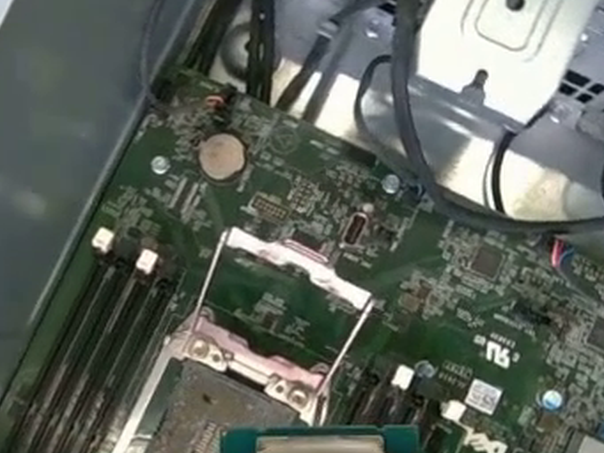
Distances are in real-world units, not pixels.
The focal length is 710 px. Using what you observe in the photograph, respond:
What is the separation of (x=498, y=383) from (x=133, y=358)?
0.16m

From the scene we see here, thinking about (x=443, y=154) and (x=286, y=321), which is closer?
(x=286, y=321)

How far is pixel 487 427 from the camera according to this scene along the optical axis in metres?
0.30

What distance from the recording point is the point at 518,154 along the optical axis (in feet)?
1.06

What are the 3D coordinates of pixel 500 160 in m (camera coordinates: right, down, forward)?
(0.087, -0.029, 0.312)

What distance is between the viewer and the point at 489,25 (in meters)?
0.23

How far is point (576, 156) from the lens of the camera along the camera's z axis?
32.4 centimetres

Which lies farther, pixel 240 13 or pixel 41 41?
pixel 240 13

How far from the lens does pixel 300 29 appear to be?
0.33m

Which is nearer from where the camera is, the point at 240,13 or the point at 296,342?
the point at 296,342

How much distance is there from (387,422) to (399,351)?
1.20 inches

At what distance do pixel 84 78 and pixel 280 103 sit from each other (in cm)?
10.8

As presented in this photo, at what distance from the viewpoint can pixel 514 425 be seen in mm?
296

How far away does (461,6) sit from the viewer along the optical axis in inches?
9.13

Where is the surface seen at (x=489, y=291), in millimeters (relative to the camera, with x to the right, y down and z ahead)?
(80, 28, 303)

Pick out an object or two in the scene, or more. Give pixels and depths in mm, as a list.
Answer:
- cpu cover [291, 266]: 302 mm

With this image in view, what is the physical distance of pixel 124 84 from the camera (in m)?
0.28

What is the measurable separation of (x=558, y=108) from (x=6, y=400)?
27.7 centimetres
